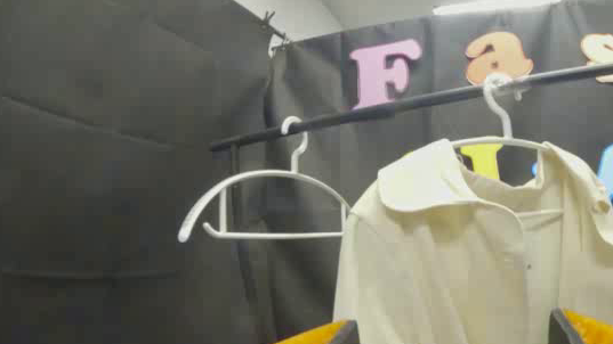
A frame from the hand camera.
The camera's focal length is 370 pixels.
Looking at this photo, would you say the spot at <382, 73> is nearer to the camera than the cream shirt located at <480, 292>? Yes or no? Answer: No
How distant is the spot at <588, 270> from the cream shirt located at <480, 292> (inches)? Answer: ~6.5 in
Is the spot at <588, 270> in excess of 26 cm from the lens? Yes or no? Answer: Yes
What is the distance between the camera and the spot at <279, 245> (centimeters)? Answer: ~125.6 cm
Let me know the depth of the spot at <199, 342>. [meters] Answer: ~0.931 m
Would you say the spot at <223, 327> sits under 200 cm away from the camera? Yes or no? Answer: Yes
